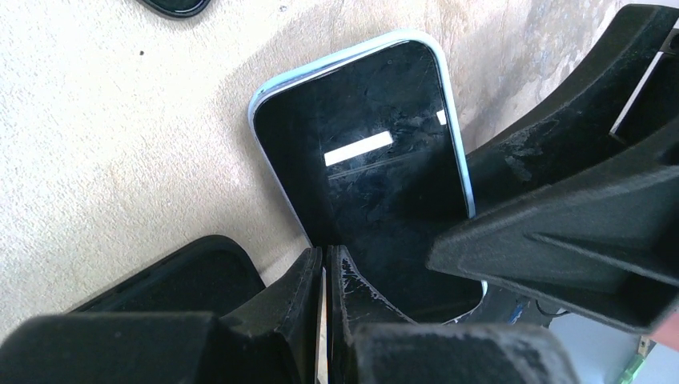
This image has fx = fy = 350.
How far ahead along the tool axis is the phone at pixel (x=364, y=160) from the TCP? Approximately 0.021 m
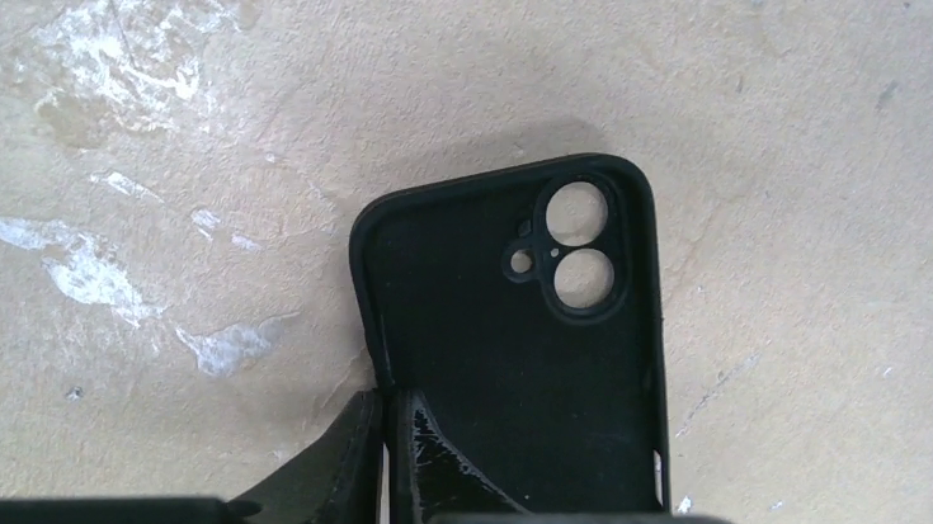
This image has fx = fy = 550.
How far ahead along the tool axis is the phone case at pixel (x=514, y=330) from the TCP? Approximately 0.016 m
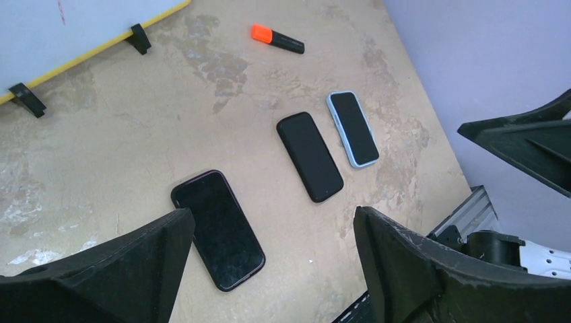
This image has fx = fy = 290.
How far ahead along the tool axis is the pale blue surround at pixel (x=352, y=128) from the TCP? Approximately 0.343 m
